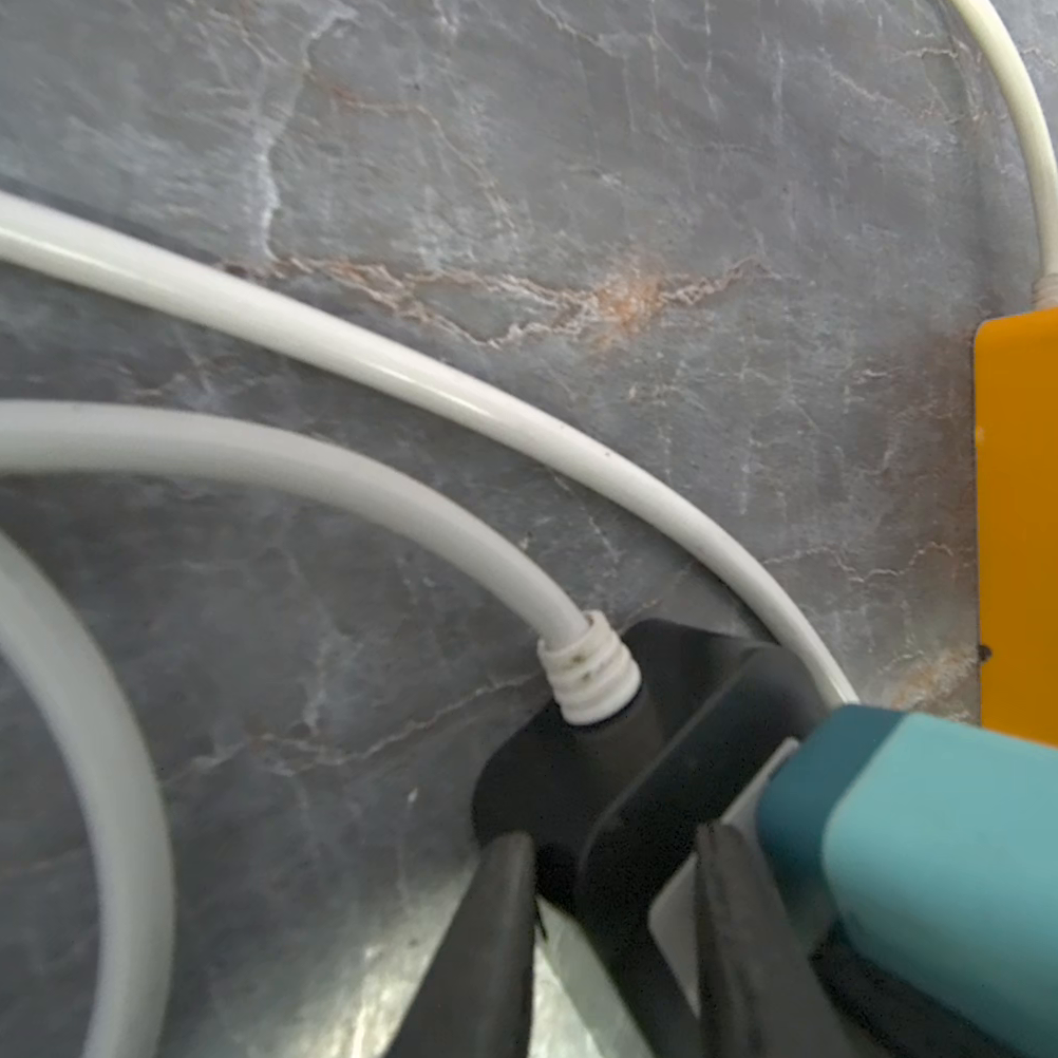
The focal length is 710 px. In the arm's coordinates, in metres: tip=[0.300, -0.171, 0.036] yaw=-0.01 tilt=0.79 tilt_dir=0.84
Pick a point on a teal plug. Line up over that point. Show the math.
Teal plug: pixel (1026, 873)
Spot straight below the gripper: (593, 881)
Error right in the picture ≈ 0.022 m
Error up in the picture ≈ 0.010 m
Picture right, in the arm's axes = (cos(yaw), sin(yaw)) = (cos(-0.01), sin(-0.01)) = (1.000, -0.010)
Picture up, in the arm's axes = (-sin(yaw), cos(yaw)) = (0.010, 1.000)
Move = error right × picture right + error up × picture up = 0.022 × (1.000, -0.010) + 0.010 × (0.010, 1.000) = (0.022, 0.010) m
New position = tip + move = (0.300, -0.171) + (0.022, 0.010) = (0.322, -0.161) m
Distance to move = √(0.022² + 0.010²) = 0.024 m
Lined up already (within 0.02 m)? 0.024 ≥ 0.02, so no
